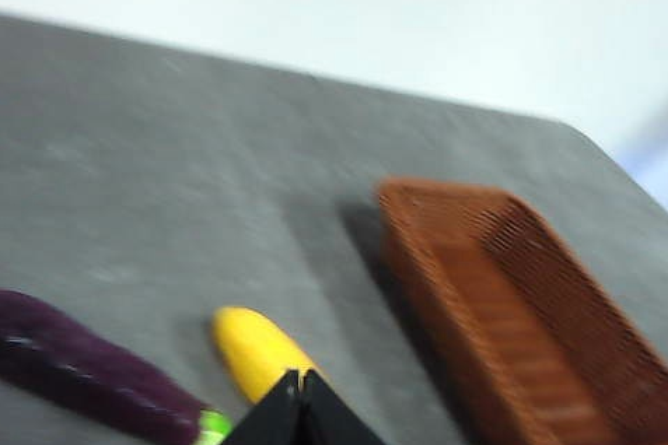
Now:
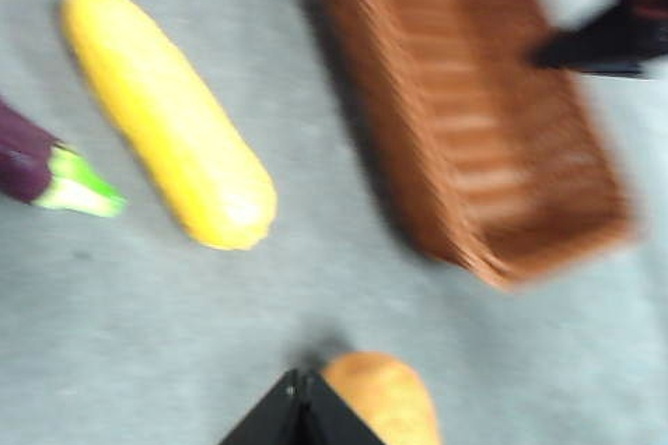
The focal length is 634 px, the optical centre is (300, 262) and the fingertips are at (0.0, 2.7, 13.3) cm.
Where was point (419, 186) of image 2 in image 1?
[498, 409]
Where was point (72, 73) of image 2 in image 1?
[217, 365]
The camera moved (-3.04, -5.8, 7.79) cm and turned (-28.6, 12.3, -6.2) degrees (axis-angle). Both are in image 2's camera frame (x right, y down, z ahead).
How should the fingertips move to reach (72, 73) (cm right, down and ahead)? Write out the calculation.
Match in image 1: (217, 365)
Lens distortion: small
Without the rotation = (217, 365) rotated by (28.6, -12.3, 6.2) degrees = (68, 16)
Parallax in y = 16 - 73 = -57 px
Pixels from centre = 16 - 262 = -246 px
Depth = (focal length * move down - pixels from centre * move ahead) / parallax = (634 * (-5.8) - (-246) * 7.79) / (-57) = (-3677.2 - (-1916.34)) / (-57) = -1760.86 / (-57) = 30.9 cm
Right of the camera = (x - centre x) * depth / focal length = (72 - 300) * 30.9 / 634 = -11.1 cm
Down from the camera = (y - centre y) * depth / focal length = (73 - 262) * 30.9 / 634 = -9.2 cm
From the fingertips = (right, down, depth) - fingertips = (-11.1, -9.2, 30.9) - (0.0, 2.7, 13.3) = (-11.1, -11.9, 17.6) cm
Between the fingers? no
